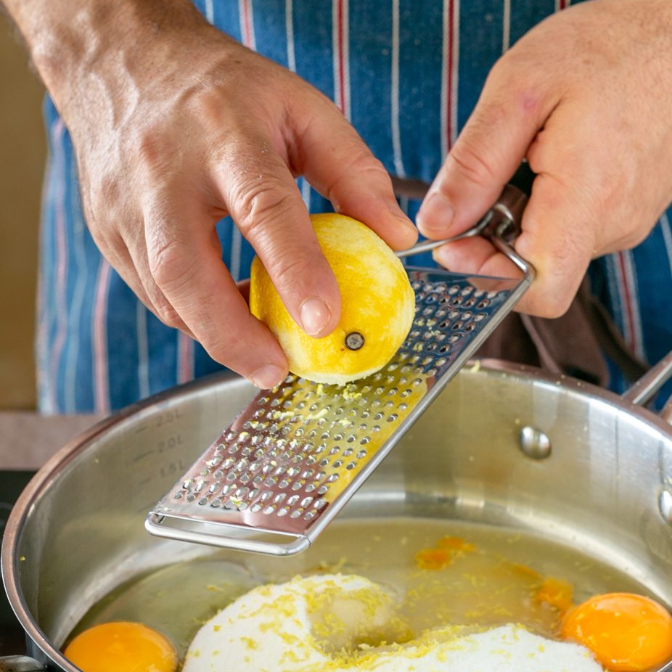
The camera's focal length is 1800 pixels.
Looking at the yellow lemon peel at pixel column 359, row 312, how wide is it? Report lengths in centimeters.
5.9 centimeters.
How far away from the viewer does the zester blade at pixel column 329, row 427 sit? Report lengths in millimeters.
645 millimeters.
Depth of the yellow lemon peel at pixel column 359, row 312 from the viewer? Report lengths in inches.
24.4 inches.
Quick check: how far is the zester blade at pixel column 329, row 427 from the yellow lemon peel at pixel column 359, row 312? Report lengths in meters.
0.048 meters.
